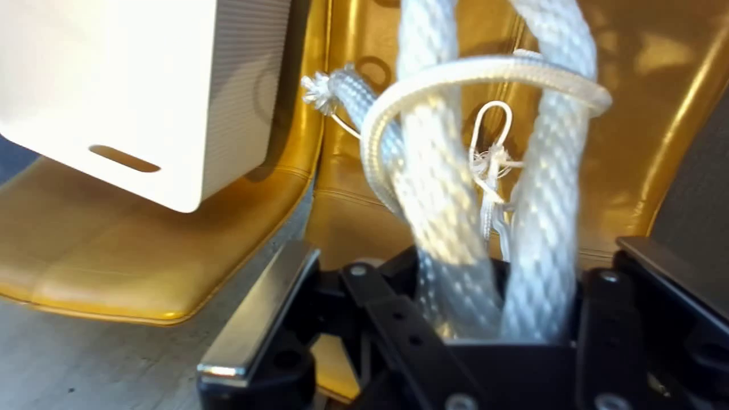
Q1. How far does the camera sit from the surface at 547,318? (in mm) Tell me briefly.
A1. From the viewpoint of this photo, the surface at 547,318 is 112 mm away.

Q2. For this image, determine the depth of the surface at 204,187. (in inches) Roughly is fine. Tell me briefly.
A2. The surface at 204,187 appears at a camera distance of 17 in.

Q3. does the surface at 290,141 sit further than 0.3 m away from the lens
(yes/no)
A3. Yes.

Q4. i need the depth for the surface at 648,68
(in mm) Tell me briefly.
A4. The range from the camera to the surface at 648,68 is 457 mm.

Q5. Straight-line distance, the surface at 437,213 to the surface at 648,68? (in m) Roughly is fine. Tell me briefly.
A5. The straight-line distance between the surface at 437,213 and the surface at 648,68 is 0.46 m.

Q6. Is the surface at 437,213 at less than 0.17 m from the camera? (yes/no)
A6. Yes.

